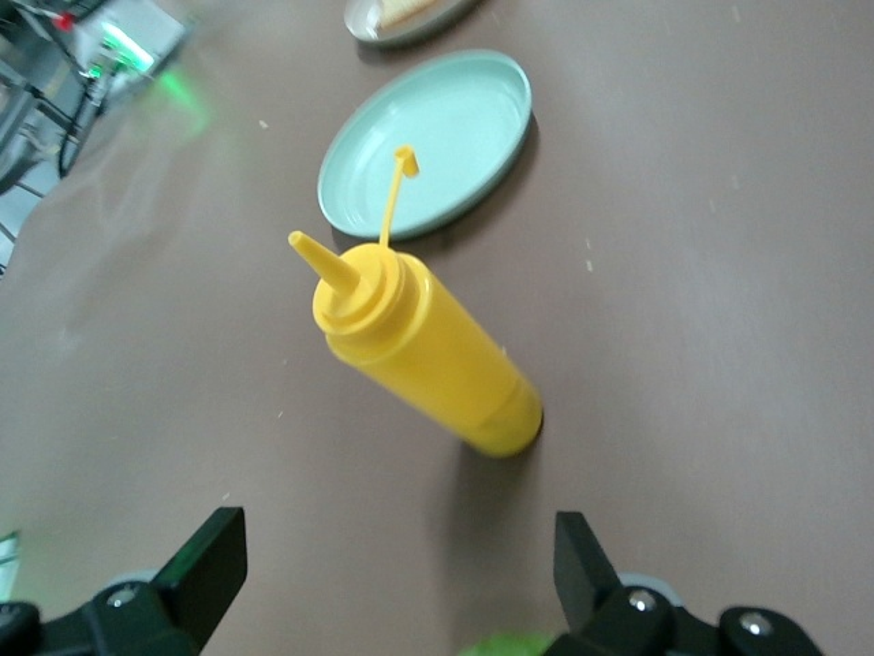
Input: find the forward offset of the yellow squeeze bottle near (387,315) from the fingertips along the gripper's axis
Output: 1.9 centimetres
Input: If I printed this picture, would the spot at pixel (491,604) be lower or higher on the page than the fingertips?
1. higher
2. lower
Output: 2.
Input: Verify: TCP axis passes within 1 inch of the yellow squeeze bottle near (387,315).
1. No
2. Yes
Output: 1.
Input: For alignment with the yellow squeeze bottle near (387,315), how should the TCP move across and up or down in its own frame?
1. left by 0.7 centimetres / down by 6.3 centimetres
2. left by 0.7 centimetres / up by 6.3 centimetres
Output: 2.
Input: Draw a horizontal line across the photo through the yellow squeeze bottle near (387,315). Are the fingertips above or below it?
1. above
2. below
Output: 2.
